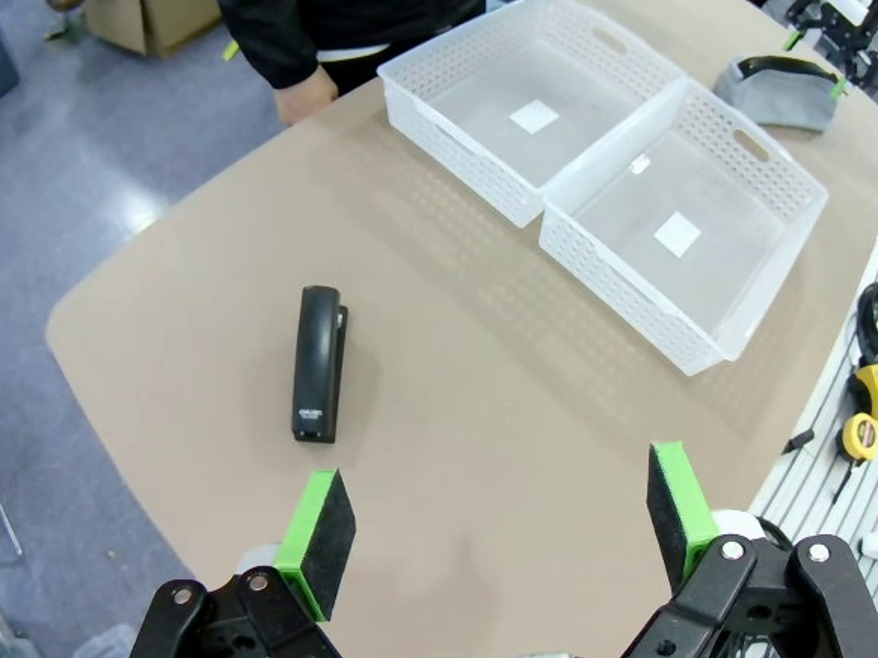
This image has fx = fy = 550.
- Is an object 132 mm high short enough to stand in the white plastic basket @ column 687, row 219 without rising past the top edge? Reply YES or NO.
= NO
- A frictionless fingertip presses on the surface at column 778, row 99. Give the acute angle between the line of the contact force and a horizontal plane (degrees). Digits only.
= 10
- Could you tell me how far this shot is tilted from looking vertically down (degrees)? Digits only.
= 24
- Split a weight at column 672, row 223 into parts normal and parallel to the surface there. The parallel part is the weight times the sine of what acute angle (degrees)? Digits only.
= 0
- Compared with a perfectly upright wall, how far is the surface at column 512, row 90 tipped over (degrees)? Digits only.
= 89
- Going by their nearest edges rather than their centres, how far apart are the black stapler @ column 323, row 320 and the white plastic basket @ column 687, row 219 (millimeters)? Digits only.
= 182
